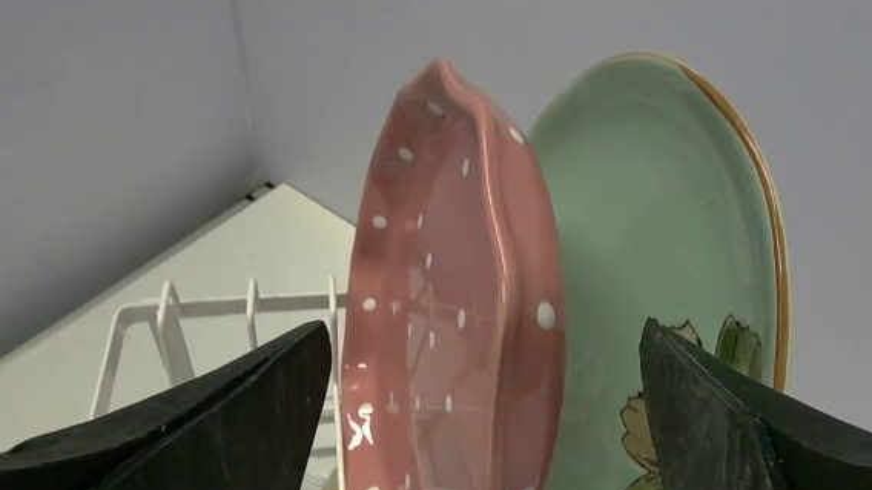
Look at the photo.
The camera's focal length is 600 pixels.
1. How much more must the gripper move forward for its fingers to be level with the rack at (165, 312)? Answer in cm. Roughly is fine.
Around 8cm
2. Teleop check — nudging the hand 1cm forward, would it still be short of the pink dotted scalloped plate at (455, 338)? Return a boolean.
True
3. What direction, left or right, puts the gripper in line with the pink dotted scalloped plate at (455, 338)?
Left
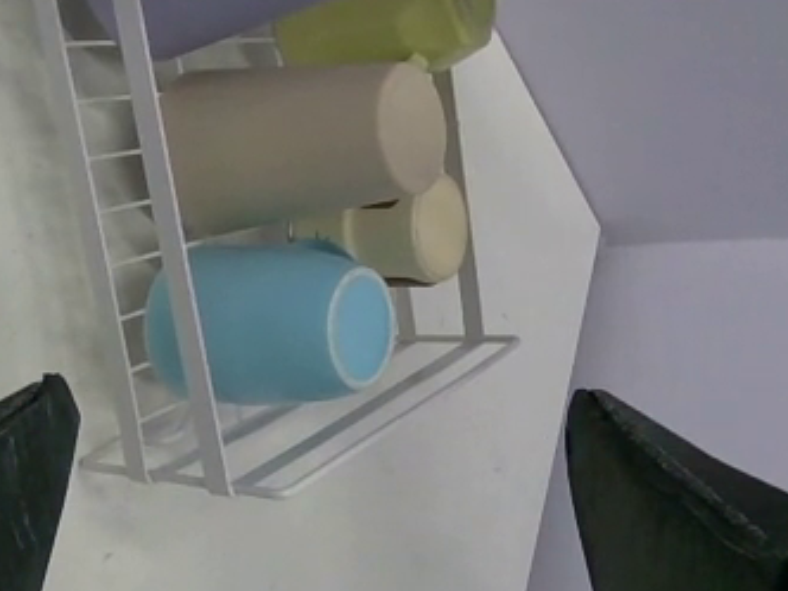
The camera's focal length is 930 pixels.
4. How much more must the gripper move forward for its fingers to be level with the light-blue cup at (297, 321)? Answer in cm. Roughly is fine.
Around 18cm
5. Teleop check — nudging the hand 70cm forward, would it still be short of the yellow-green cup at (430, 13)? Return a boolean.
False
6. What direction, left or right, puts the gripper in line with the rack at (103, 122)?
Left
